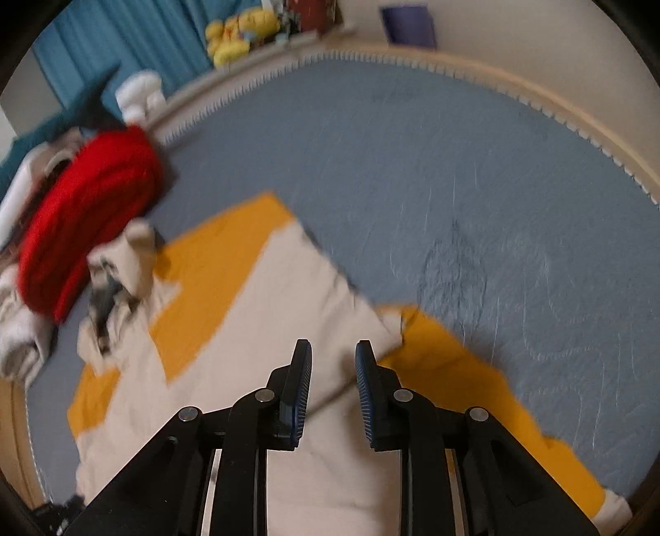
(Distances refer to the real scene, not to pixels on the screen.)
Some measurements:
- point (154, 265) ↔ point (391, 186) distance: 34.2 centimeters
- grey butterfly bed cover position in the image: no grey butterfly bed cover in view
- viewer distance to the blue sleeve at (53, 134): blue sleeve not found
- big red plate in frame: N
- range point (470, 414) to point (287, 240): 22.2 centimeters
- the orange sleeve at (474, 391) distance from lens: 16.2 centimeters
